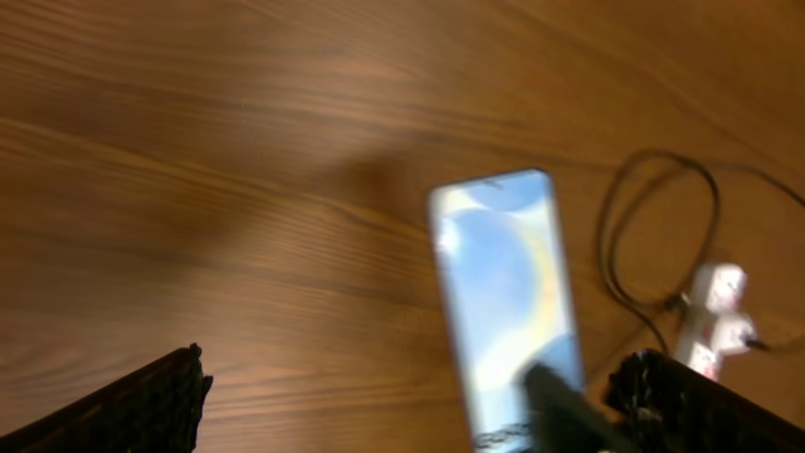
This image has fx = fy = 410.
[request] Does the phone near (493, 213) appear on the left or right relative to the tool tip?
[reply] right
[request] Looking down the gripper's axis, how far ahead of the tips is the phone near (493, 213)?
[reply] about 5.3 inches
